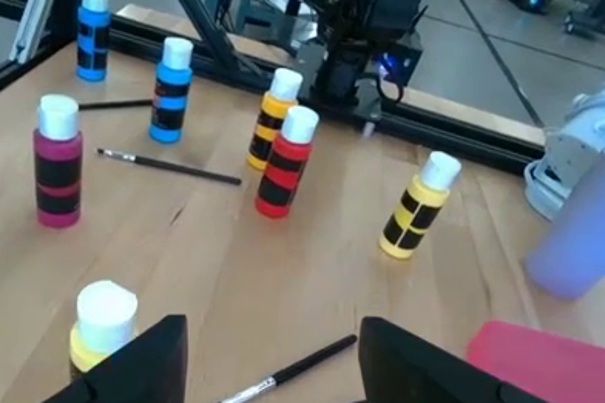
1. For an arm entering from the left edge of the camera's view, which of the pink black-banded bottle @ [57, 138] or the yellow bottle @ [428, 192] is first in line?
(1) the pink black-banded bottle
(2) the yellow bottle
(1)
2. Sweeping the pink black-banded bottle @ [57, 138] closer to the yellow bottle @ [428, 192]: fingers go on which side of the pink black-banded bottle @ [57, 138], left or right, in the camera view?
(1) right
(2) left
(2)
